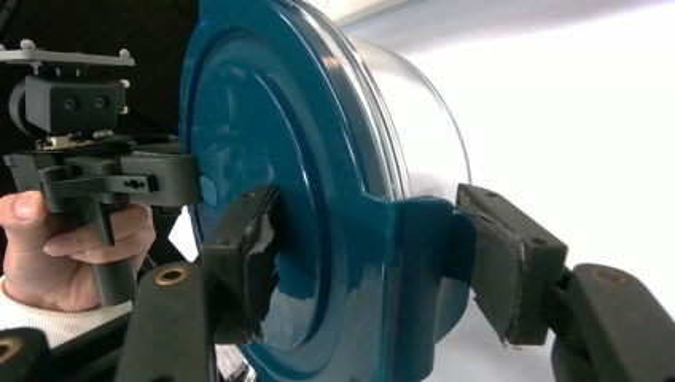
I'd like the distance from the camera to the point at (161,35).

104.4 cm

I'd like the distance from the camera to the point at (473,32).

22.0 cm

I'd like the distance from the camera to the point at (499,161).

17.7 cm

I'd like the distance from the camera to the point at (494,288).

7.7 cm

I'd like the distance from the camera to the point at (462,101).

20.8 cm

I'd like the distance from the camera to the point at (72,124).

21.3 cm

